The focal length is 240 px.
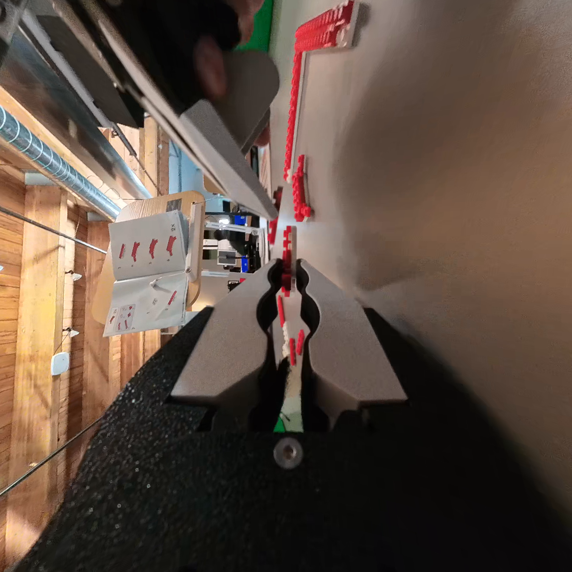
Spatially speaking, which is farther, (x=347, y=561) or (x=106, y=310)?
(x=106, y=310)

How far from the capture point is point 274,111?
401 mm

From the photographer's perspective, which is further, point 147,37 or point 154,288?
point 154,288

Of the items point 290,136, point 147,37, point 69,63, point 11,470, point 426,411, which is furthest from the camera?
point 11,470

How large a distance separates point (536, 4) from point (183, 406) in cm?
12.2

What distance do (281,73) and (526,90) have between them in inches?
14.94

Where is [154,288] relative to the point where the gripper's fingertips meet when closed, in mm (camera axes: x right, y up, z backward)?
(-277, -20, -352)

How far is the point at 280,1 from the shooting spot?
0.325m

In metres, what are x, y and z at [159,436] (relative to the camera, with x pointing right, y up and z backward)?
(-0.029, -0.035, -0.056)

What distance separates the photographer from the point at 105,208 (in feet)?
11.180

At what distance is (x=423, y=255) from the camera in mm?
85

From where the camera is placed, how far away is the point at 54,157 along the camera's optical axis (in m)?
2.376

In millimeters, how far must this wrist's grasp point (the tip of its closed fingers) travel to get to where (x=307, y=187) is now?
107

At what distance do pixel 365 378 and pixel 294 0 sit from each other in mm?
372

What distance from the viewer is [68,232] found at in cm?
366.6

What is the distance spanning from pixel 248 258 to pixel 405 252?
4.131 metres

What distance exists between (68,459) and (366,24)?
5434 millimetres

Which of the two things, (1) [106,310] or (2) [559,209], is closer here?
(2) [559,209]

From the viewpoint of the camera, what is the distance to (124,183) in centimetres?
393.9

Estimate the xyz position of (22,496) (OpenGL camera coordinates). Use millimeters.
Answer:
(-2920, -2338, -2662)

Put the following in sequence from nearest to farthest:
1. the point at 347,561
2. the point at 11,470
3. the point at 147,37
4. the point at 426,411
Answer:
the point at 347,561, the point at 426,411, the point at 147,37, the point at 11,470

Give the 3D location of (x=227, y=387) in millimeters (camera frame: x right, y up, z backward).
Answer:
(-16, -28, -65)

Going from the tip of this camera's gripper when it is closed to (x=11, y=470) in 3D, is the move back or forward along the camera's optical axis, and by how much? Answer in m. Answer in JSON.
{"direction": "forward", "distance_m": 2.517}

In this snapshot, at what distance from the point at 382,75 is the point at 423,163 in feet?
0.180

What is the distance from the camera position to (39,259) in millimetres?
2932

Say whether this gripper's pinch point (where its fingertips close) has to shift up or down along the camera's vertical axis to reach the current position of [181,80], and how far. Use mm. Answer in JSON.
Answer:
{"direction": "up", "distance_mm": 70}

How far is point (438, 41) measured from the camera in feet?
0.251
